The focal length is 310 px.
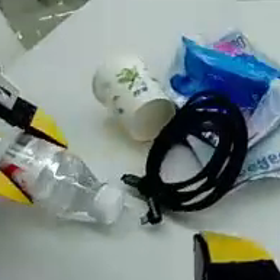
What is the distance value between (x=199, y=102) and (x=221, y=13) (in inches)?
10.29

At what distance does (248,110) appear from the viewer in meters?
0.257

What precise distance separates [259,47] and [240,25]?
72 millimetres

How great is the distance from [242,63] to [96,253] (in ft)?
0.699

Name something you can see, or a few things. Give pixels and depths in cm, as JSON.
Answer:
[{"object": "bottle", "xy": [52, 177], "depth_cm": 24.6}, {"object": "cup", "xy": [134, 96], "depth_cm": 29.2}]

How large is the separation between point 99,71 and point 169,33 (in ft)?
0.656

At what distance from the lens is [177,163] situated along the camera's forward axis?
28.5 centimetres

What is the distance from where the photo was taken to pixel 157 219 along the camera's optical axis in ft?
0.781

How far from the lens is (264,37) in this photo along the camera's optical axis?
379mm

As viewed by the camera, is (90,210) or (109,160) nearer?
(90,210)

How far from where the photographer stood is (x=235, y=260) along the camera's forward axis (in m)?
0.094

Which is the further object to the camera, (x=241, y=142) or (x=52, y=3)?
(x=52, y=3)

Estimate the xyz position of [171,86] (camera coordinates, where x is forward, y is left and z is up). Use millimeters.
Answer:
(335, -36, 58)

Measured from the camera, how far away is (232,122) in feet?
0.795

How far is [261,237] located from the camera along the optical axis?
0.207 meters

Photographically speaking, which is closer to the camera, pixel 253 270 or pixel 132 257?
pixel 253 270

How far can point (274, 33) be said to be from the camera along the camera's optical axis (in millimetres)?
376

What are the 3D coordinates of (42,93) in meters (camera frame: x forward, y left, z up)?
(0.478, 0.157, 0.075)
